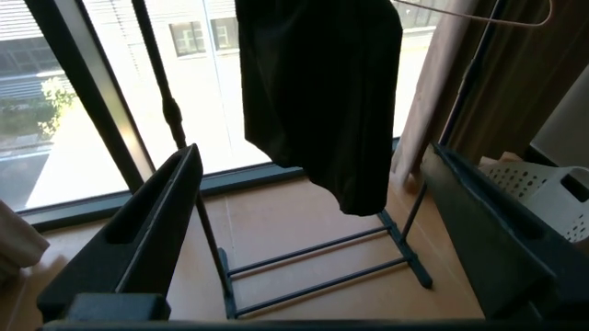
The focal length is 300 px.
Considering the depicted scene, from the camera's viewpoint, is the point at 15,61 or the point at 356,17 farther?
the point at 15,61

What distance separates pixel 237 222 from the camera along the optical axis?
4.110 ft

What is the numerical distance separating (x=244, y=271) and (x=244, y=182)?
0.45m

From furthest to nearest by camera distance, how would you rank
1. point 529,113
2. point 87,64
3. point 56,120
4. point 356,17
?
point 529,113 > point 56,120 > point 87,64 > point 356,17

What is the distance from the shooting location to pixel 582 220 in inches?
41.61

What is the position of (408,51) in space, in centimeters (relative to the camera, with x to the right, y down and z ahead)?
(52.5, -51.8, 133.7)

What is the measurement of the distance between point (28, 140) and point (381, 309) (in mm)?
1466

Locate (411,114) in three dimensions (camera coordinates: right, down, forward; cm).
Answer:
(53.3, -22.9, 132.1)

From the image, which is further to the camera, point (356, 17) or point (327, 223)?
point (327, 223)

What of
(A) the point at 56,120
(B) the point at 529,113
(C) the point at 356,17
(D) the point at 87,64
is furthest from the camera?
(B) the point at 529,113

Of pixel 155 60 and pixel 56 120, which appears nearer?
pixel 155 60

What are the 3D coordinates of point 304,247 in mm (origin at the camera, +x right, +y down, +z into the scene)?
(52, 324, 1192)

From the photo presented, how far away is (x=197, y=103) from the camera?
1.30m

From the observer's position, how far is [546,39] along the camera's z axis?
3.439 feet

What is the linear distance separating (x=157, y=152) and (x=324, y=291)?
3.146 ft

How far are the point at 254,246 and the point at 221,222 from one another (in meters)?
0.20

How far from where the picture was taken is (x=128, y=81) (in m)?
1.15

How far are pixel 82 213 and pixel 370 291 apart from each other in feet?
4.20

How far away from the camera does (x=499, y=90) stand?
1171mm

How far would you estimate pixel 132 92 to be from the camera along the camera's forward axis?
46.58 inches

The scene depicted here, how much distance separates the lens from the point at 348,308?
1048 millimetres

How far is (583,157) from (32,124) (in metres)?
2.34

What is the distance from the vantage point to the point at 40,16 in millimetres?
780
